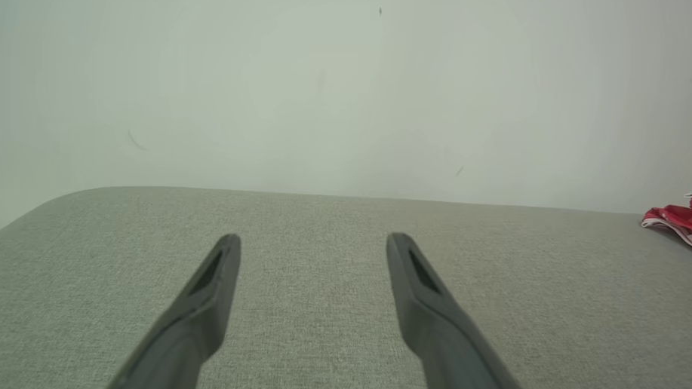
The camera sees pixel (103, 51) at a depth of 50.2 centimeters.
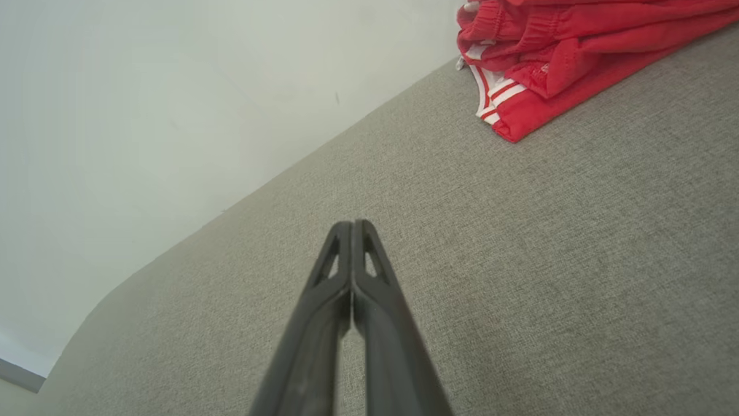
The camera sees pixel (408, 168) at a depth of 27.9 centimeters.
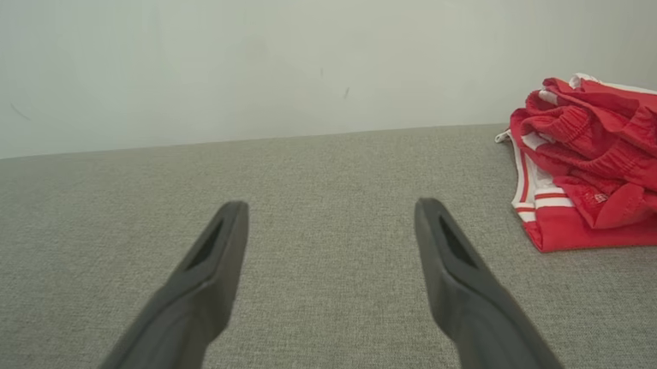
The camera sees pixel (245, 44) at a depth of 56.6 centimeters.
